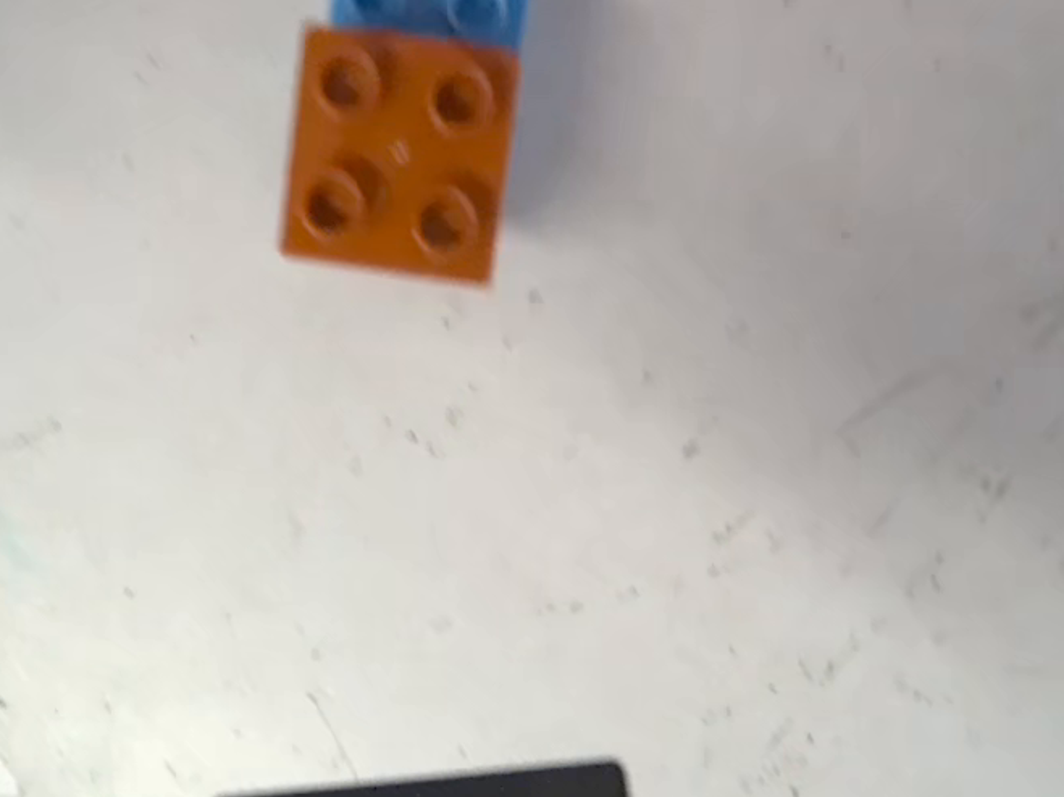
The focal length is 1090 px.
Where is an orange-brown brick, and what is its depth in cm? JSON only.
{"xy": [399, 166], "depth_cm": 15.7}
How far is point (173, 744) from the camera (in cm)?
20.8
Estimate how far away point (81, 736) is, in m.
0.209
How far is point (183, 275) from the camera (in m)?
0.200
